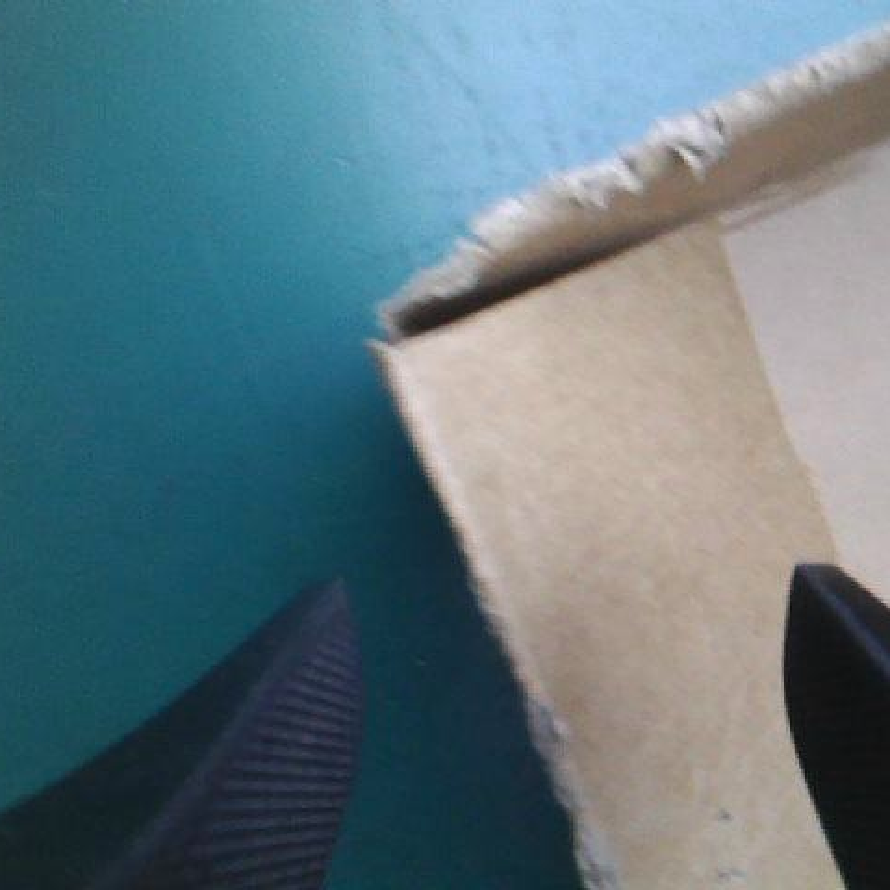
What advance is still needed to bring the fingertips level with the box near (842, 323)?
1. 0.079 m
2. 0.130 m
2
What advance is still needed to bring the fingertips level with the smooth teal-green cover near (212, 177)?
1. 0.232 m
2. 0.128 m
2
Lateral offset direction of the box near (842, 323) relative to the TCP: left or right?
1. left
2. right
2
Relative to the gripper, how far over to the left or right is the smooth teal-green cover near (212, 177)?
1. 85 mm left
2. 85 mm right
1
